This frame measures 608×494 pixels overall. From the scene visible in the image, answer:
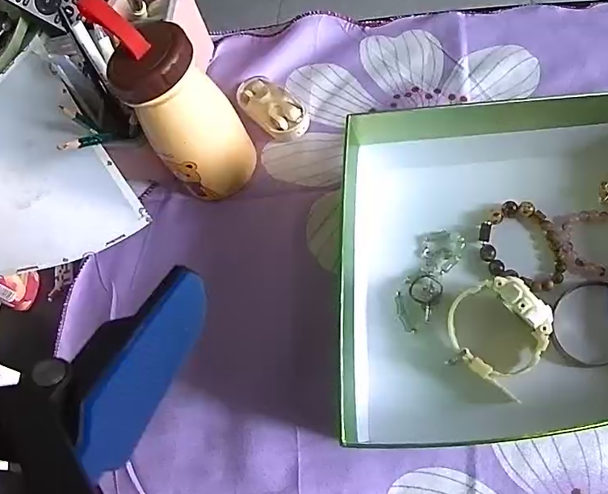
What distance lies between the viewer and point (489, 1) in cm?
97.8

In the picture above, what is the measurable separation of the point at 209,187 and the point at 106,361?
306 mm

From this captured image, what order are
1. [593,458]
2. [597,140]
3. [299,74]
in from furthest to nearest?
[299,74]
[597,140]
[593,458]

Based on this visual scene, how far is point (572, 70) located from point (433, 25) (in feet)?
0.452

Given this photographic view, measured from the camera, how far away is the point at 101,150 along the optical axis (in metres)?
0.376

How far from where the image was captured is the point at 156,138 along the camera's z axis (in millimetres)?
338

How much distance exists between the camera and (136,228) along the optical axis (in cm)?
37.4

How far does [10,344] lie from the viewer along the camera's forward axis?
16.05 inches

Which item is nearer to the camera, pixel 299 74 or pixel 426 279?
pixel 426 279

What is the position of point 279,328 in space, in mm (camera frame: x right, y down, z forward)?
(-18, 57, 346)

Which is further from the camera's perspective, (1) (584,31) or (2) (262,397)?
(1) (584,31)

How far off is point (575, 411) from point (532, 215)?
14.1cm

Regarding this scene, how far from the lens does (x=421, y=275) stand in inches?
12.94

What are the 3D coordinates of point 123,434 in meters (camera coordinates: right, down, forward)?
(-0.036, 0.038, 0.089)

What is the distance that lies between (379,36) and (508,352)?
1.004 feet

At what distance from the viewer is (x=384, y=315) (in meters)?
0.328

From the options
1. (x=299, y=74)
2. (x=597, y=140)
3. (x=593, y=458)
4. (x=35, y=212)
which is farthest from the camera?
(x=299, y=74)

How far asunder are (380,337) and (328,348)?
3.6 cm

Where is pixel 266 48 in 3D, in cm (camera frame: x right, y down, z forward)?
(-4.1, -18.7, 45.1)

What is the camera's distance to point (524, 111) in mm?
289

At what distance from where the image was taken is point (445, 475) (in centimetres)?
28.0

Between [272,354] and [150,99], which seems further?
[272,354]

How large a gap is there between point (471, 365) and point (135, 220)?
26.2 cm
